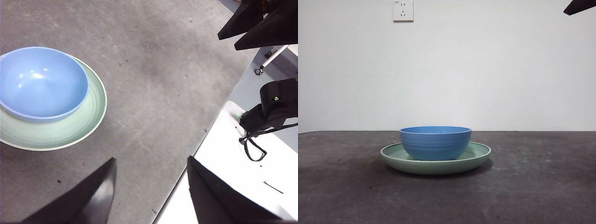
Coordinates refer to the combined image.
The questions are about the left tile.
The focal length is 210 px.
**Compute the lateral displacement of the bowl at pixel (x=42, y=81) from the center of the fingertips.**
18 cm to the left.

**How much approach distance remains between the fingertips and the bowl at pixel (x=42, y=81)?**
About 24 cm.

